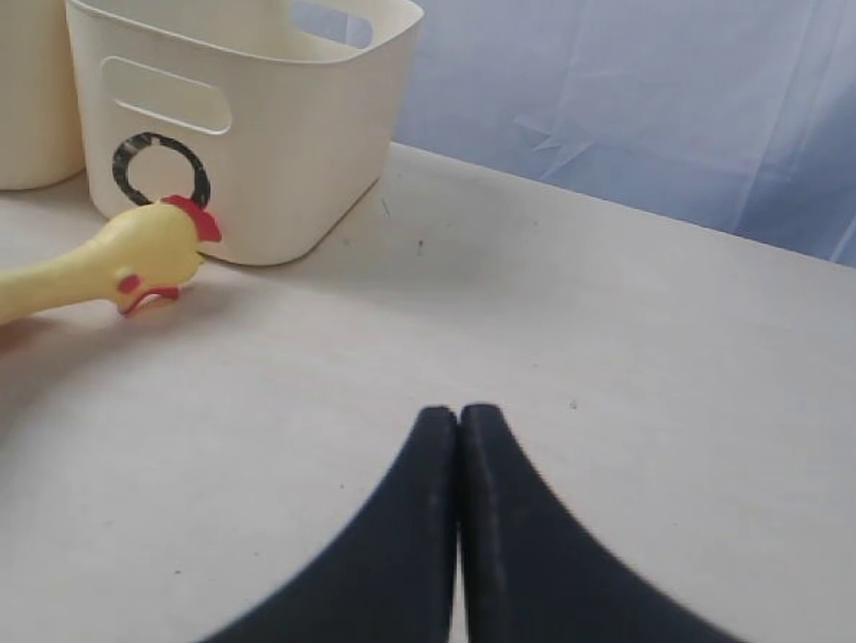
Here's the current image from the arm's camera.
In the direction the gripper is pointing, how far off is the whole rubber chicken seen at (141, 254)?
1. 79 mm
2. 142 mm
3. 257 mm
3
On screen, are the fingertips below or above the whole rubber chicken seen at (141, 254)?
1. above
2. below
2
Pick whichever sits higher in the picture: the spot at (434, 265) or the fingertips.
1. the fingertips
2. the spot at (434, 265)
2
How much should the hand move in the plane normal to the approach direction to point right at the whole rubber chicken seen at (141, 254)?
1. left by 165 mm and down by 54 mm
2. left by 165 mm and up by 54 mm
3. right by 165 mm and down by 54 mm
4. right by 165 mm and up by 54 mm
1
